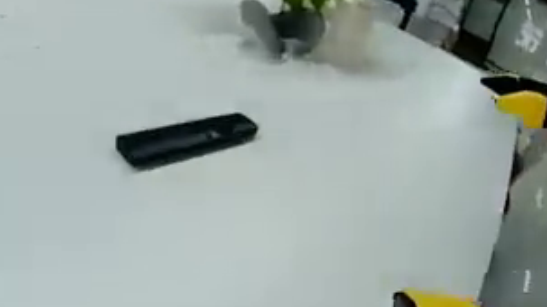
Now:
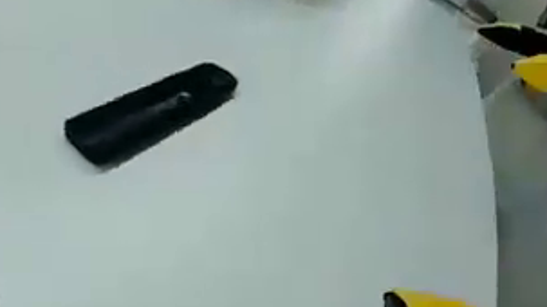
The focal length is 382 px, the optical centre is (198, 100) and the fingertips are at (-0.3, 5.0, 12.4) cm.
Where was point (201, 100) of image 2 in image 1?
[226, 137]
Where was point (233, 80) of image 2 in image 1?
[254, 127]
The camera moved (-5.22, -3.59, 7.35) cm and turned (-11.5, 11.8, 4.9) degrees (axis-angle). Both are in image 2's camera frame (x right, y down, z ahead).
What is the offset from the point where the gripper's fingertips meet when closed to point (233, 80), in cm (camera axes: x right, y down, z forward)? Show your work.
Same point in image 1: (254, 127)
Lens distortion: small
Corrected for the turn = (254, 127) rotated by (11.5, -11.8, -4.9) degrees = (174, 48)
Parallax in x = 174 - 233 = -59 px
Pixels from centre = 174 - 198 = -24 px
Depth = (focal length * move right - pixels from centre * move ahead) / parallax = (382 * (-5.22) - (-24) * 7.35) / (-59) = (-1994.04 - (-176.4)) / (-59) = -1817.64 / (-59) = 30.8 cm
Right of the camera = (x - centre x) * depth / focal length = (233 - 198) * 30.8 / 382 = 2.8 cm
Down from the camera = (y - centre y) * depth / focal length = (80 - 100) * 30.8 / 382 = -1.6 cm
From the fingertips = (right, down, depth) - fingertips = (2.8, -1.6, 30.8) - (-0.3, 5.0, 12.4) = (3.1, -6.6, 18.4) cm
Between the fingers? no
